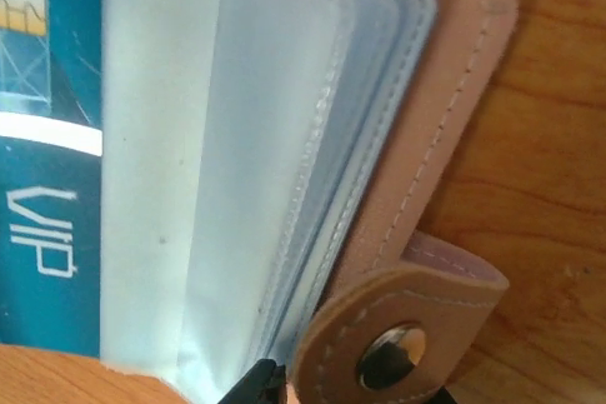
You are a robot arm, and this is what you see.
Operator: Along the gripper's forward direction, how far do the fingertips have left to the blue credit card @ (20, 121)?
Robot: 1.1 cm
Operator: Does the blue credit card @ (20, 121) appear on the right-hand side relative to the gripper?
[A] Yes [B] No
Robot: B
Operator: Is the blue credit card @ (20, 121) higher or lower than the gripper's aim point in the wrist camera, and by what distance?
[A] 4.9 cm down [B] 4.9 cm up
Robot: B
